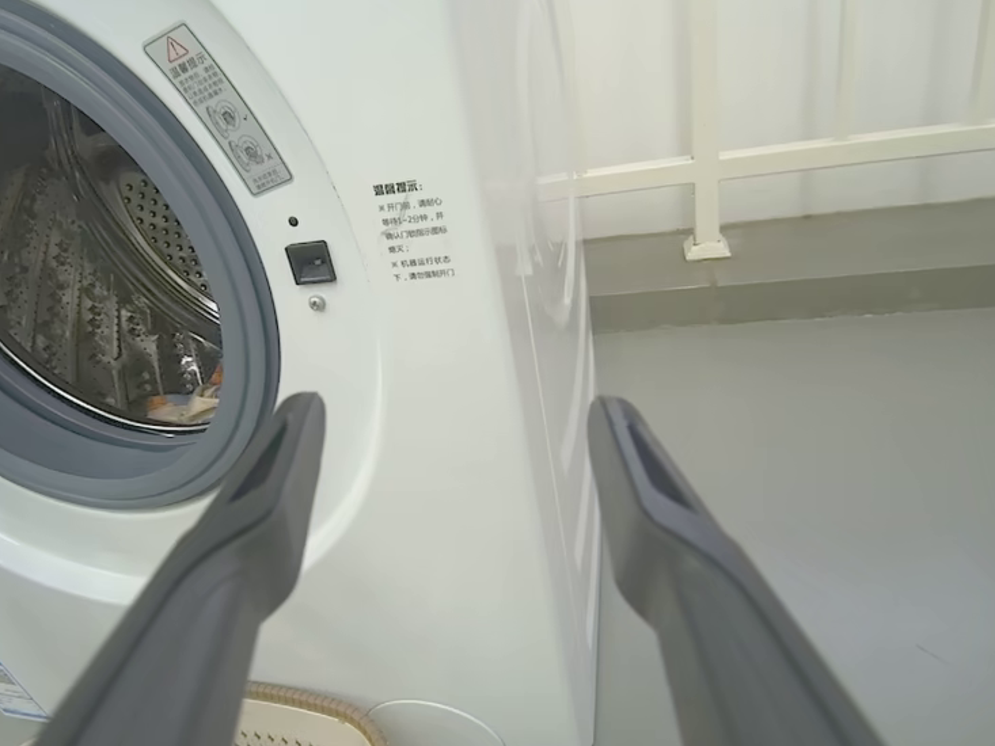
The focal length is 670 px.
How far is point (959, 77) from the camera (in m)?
0.986
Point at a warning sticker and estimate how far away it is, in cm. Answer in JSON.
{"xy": [174, 50], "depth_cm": 29.9}
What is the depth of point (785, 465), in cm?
78.6
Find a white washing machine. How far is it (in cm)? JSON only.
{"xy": [11, 189], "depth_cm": 68.2}
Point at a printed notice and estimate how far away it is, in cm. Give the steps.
Pixel: (410, 209)
Endpoints: (407, 179), (422, 281)
Size in pixels = sqrt((422 - 407)**2 + (281 - 179)**2) = 103 px
Real size ~ 4.6 cm
Depth = focal length * real size / size in pixels = 670 * 4.6 / 103 = 29.9 cm
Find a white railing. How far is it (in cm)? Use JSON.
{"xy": [759, 162], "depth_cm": 109.9}
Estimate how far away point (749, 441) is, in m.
0.838
